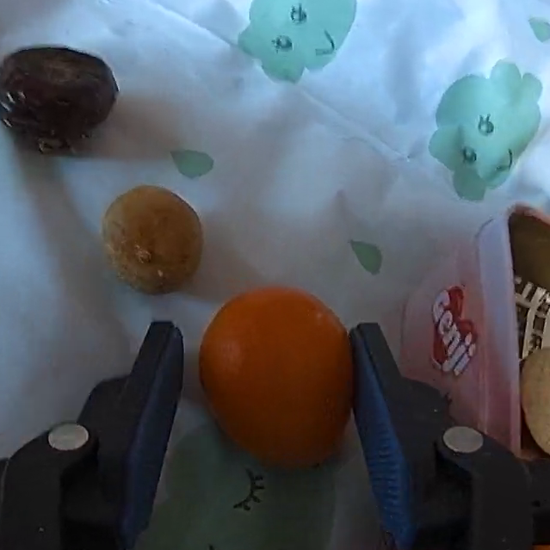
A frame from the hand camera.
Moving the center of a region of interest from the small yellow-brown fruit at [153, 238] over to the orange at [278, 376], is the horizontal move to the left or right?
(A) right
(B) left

A

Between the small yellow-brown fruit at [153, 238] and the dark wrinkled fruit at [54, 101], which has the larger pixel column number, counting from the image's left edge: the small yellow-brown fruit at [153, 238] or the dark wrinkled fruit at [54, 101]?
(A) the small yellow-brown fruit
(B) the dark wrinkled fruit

A

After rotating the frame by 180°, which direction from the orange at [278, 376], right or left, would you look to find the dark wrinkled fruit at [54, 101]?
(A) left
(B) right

B

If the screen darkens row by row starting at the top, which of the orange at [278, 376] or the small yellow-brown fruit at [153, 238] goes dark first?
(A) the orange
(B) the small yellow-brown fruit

B

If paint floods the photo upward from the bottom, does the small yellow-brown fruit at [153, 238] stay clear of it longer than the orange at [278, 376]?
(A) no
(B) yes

B

